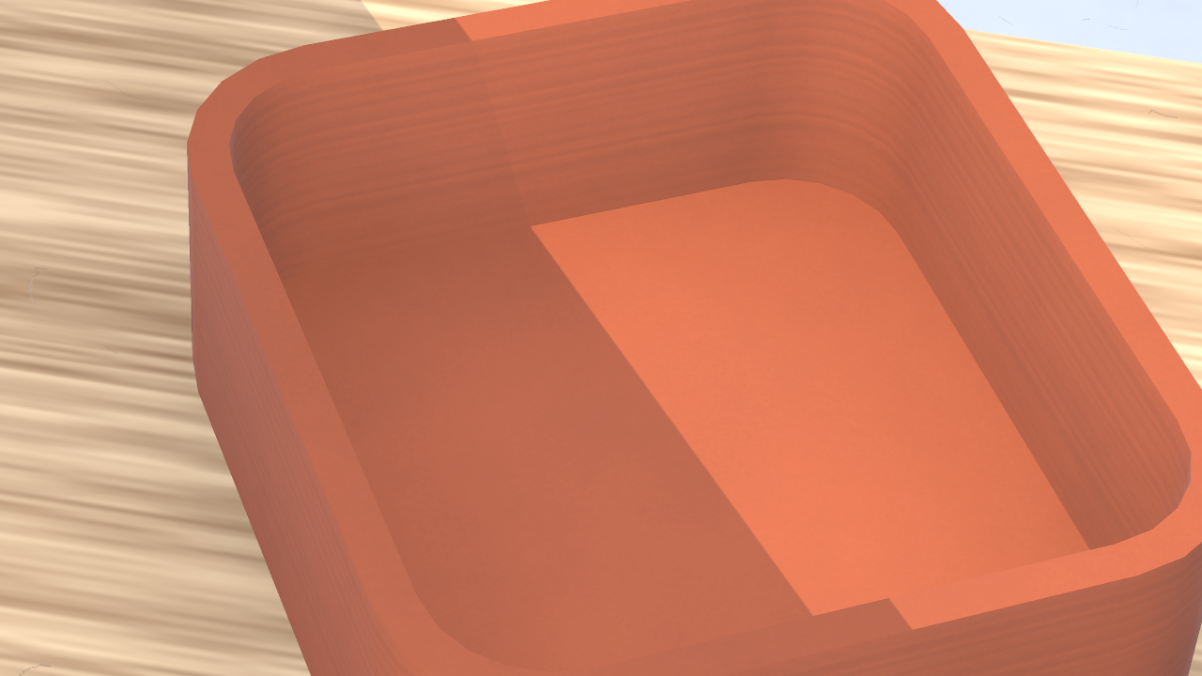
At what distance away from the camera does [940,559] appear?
56.4 cm

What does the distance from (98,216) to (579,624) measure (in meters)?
0.119

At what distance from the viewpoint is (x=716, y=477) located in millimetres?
574

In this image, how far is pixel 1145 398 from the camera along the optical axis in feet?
1.762

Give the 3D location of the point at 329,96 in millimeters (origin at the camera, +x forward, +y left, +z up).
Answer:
(577, 42, 38)

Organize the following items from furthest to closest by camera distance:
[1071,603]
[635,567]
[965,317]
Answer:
[965,317] > [635,567] > [1071,603]

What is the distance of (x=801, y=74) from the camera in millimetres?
608

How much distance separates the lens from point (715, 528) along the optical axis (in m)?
0.566

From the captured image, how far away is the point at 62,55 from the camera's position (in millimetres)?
641

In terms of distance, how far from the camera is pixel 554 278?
0.604 meters

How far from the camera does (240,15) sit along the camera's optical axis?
2.138 ft

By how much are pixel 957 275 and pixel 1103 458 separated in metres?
0.052

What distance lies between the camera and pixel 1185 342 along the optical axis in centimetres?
60.6

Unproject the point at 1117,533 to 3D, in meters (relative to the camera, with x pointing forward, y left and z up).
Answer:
(0.556, -0.077, -0.029)

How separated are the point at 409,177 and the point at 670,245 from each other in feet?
0.151

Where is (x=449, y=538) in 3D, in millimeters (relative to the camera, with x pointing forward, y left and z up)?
(561, 23, -30)

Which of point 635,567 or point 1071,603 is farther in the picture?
point 635,567

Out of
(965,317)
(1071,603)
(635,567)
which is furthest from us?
(965,317)

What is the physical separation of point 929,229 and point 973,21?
1161 millimetres

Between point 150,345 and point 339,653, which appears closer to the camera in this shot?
point 339,653

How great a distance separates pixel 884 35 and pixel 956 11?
46.02 inches

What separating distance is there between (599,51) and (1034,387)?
87 millimetres
